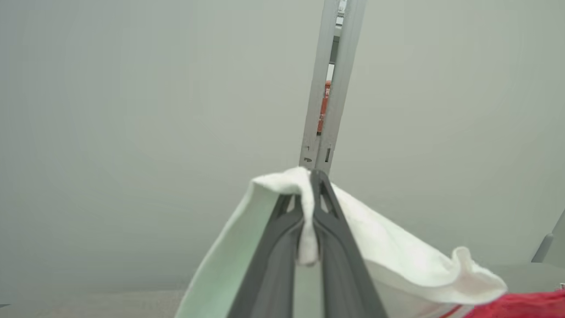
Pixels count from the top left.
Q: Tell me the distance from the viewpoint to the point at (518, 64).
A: About 64.1 centimeters from the camera.
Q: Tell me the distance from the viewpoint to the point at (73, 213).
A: About 57.1 centimeters from the camera.
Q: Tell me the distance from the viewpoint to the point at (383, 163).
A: About 66.7 centimeters from the camera.
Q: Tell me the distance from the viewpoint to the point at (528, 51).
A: About 63.4 centimeters from the camera.
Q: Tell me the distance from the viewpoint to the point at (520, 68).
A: About 64.6 centimeters from the camera.
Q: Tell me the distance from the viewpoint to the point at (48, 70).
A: About 47.8 centimeters from the camera.
